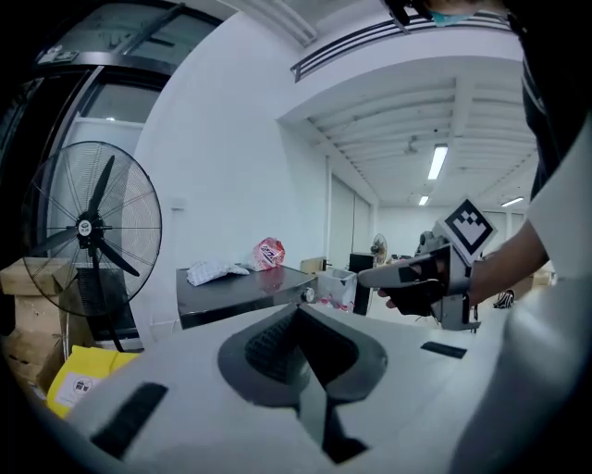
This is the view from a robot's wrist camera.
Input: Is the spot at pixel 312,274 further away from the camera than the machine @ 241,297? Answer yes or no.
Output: yes
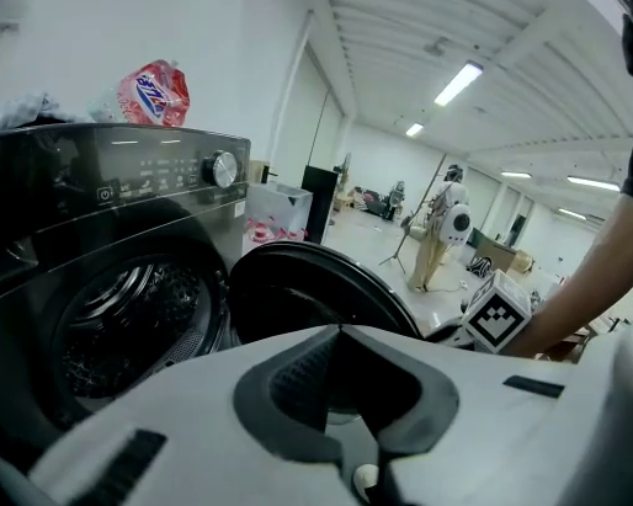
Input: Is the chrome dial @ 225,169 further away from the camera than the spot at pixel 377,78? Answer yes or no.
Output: no
